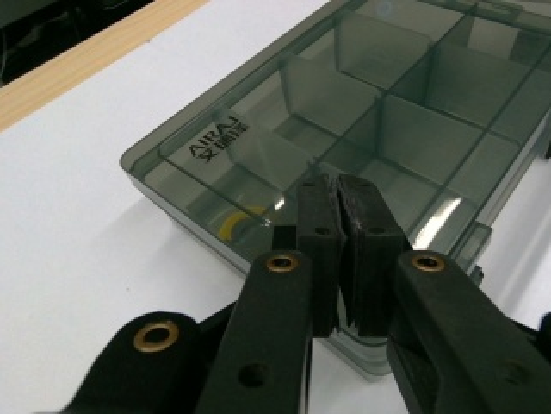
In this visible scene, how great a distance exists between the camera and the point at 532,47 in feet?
0.625

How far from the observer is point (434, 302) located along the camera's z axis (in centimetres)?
6.1

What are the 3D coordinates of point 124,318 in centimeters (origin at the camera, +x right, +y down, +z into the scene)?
(-6.7, 5.0, 17.2)

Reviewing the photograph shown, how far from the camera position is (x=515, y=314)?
140mm

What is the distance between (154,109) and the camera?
0.847ft

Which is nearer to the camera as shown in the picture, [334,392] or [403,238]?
[403,238]

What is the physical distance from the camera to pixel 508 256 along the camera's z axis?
15.4cm

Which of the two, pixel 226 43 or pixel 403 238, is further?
pixel 226 43

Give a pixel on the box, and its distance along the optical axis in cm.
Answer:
(391, 112), 16.8 cm

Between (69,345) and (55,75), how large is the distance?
0.270 metres

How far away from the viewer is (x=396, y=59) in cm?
20.6

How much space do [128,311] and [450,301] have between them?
0.151 meters

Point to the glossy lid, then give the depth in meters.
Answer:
(288, 121), 0.225 meters

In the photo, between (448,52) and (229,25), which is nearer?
(448,52)

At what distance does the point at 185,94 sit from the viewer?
0.862ft

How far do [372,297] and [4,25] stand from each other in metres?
1.638

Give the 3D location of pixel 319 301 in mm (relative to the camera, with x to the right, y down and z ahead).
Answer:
(10, 21, 83)

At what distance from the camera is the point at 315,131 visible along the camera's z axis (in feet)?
0.709

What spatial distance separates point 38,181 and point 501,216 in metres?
0.258
